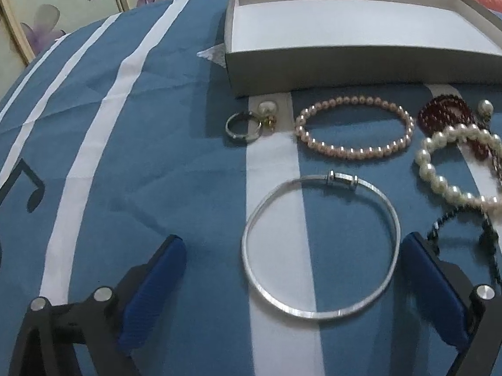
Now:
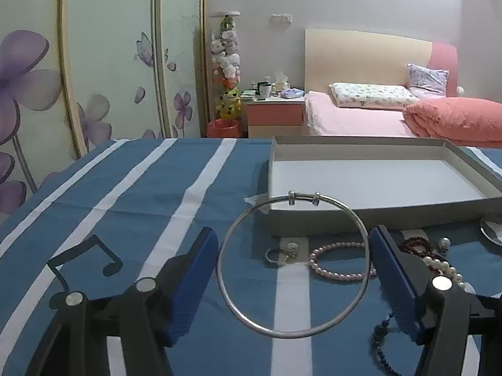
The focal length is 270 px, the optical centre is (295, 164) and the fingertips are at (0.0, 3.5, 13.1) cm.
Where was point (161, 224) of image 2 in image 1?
[90, 114]
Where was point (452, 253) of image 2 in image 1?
[494, 123]
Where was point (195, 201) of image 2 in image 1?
[133, 71]
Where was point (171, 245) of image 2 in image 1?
[98, 140]
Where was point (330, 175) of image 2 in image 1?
[312, 17]
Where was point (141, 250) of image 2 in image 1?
[65, 160]
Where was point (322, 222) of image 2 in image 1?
[309, 64]
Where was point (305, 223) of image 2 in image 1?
[283, 69]
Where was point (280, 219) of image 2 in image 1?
[244, 68]
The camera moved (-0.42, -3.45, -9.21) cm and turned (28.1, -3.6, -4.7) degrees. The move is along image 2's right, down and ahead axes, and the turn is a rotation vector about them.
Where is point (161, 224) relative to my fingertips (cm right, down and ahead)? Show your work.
In image 1: (90, 114)
Lens distortion: too large to triangulate
Depth by eye: about 27.7 cm
Right of the camera: about -15.4 cm
Down from the camera: about 6.9 cm
Offset = (right, down, depth) - fingertips = (-15.4, 6.9, 27.7) - (0.0, 3.5, 13.1) = (-15.4, 3.4, 14.6) cm
If I closed now, would that point be between the fingertips? no
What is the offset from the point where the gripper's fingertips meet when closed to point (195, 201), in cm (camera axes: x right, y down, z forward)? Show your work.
In image 1: (133, 71)
Lens distortion: too large to triangulate
Depth by eye: about 32.2 cm
Right of the camera: about -12.7 cm
Down from the camera: about 4.7 cm
Offset = (right, down, depth) - fingertips = (-12.7, 4.7, 32.2) - (0.0, 3.5, 13.1) = (-12.7, 1.2, 19.1) cm
If I closed now, would that point be between the fingertips? no
